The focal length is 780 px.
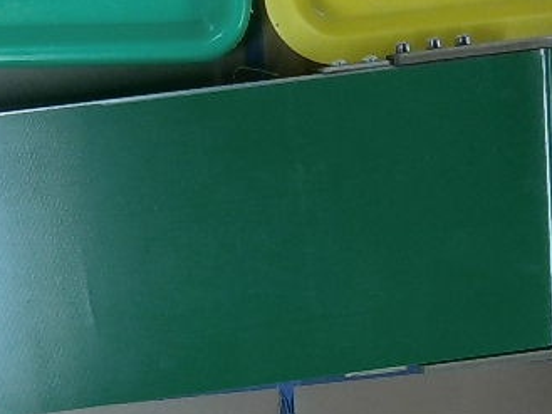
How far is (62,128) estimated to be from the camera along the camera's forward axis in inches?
14.58

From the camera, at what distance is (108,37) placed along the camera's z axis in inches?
16.22

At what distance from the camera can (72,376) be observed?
1.280 ft

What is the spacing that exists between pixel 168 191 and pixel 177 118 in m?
0.035

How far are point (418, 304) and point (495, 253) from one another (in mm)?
46

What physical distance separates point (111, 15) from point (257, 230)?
0.144 meters

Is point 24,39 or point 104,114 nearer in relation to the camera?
point 104,114

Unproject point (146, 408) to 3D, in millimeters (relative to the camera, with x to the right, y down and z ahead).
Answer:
(-79, 122, 469)

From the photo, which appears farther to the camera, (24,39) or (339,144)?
(24,39)

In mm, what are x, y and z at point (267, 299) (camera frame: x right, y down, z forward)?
(-4, 46, 384)

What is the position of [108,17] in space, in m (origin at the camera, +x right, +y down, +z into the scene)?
(-0.089, -0.100, 0.423)

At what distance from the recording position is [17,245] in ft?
1.246

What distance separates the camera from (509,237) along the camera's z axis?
0.380 m

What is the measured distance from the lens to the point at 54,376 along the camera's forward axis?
0.390 meters

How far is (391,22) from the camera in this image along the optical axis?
1.361ft

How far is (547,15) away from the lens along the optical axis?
400 millimetres

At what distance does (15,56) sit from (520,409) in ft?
1.167

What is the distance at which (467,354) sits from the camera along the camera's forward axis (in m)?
0.389

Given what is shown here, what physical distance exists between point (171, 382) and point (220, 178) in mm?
107

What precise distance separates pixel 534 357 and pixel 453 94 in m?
0.142
